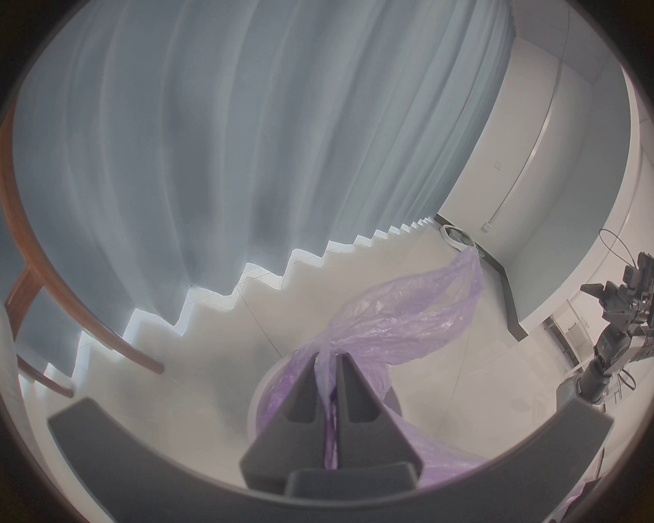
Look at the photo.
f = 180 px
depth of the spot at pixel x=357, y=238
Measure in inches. 40.8 in
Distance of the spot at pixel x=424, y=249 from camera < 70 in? Yes
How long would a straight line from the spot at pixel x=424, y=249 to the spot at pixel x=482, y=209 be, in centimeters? 108.1 cm
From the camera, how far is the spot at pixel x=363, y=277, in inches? 31.5 in
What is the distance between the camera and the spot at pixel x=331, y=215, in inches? 25.0 in
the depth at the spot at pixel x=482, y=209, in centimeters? 147.9 cm
